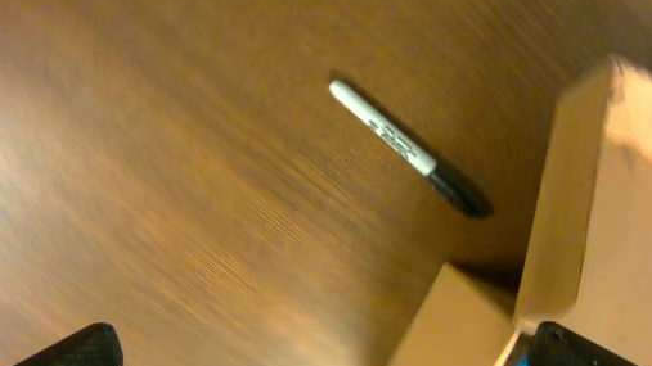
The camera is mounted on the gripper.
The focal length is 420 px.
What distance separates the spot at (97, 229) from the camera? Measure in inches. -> roughly 11.1 in
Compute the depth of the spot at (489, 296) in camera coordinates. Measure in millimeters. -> roughly 235 mm
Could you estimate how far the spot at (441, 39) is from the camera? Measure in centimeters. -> roughly 28.0 cm
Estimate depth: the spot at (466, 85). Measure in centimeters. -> roughly 28.4 cm
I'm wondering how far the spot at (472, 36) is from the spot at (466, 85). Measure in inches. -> roughly 1.3 in
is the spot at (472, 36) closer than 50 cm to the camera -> yes
